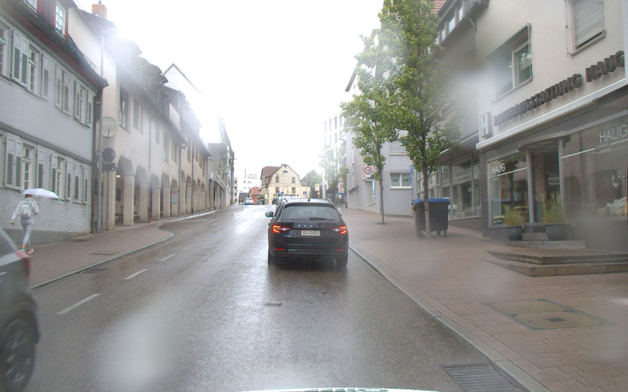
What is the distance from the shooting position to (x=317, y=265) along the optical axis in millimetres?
10627

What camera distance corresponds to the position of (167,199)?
38.5 meters

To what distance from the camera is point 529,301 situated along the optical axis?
24.2 feet

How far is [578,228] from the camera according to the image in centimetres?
1269

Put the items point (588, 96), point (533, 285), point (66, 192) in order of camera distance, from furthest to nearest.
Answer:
point (66, 192) → point (588, 96) → point (533, 285)

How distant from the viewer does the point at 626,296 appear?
7386mm

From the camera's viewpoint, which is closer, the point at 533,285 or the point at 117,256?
the point at 533,285

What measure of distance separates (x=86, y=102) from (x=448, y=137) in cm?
1399

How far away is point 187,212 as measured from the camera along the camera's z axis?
49.2 metres

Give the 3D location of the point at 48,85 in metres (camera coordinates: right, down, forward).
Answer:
(-8.77, -3.31, 17.08)

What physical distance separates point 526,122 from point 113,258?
11996 mm

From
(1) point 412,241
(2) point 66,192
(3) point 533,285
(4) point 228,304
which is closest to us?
(4) point 228,304

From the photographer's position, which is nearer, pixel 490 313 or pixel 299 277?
pixel 490 313

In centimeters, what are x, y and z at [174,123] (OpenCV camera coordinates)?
(-1168, -532, 4276)

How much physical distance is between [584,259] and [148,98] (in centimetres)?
2448

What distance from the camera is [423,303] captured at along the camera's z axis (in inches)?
304

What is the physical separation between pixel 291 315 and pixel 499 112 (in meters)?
10.1

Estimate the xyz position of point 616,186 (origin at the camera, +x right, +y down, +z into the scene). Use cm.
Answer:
(1653, -35, 2942)

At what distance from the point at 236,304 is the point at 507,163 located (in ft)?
47.3

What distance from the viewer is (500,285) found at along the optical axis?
8.87m

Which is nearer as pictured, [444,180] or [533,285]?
[533,285]

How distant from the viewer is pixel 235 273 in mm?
10423

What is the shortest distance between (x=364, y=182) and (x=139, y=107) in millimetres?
27849
